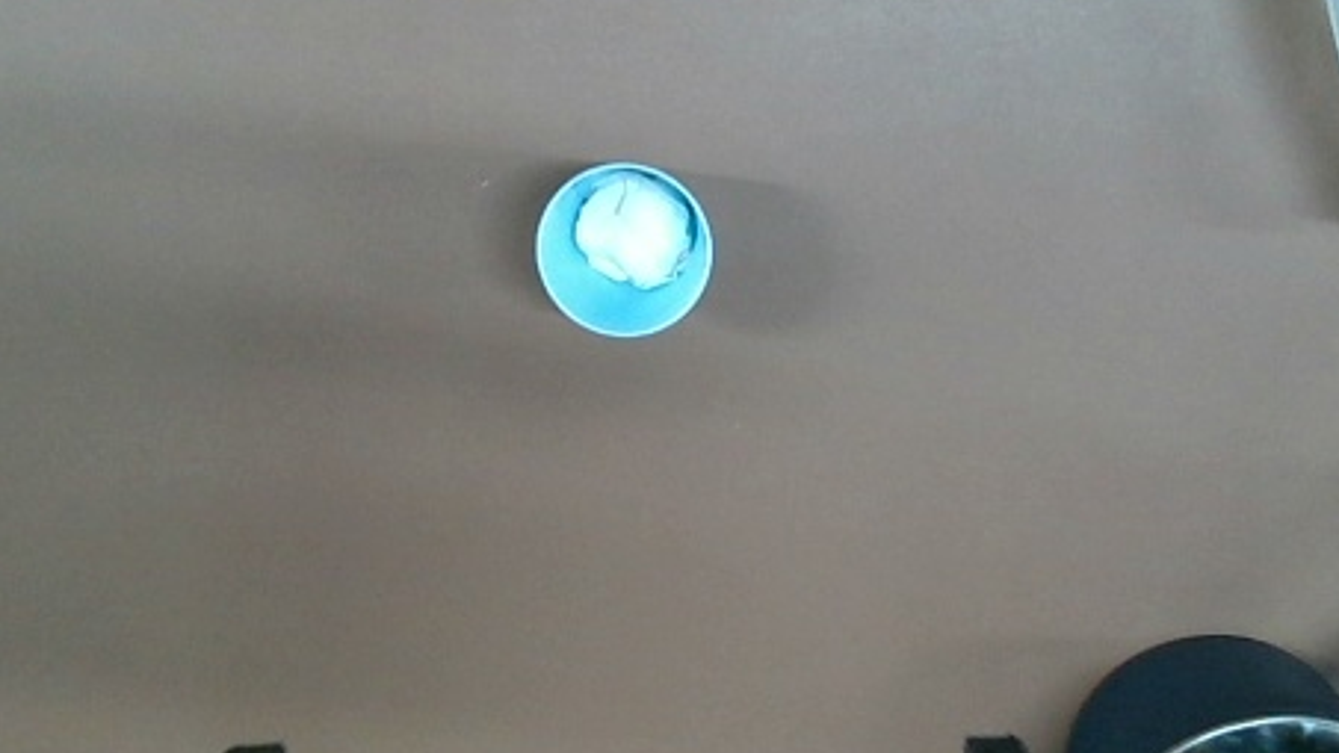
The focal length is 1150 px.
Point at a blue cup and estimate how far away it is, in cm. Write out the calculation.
Pixel: (604, 302)
Opposite edges: (536, 249), (710, 249)
Size in pixels = 710 - 536 = 174 px
Physical size ~ 8.2 cm
Distance from the camera = focal length * physical size / size in pixels = 1150 * 8.2 / 174 = 54.2 cm
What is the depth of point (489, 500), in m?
0.616
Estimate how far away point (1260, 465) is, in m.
0.594
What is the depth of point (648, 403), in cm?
59.8
